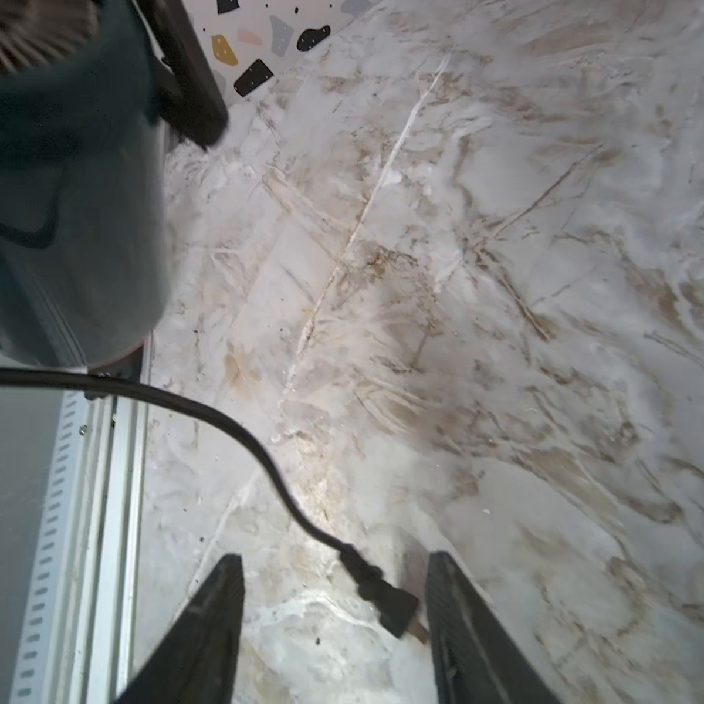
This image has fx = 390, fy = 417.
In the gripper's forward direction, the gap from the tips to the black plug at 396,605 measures 74 millimetres.
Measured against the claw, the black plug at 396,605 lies right.
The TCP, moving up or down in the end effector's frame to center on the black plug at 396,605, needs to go 127 millimetres down.
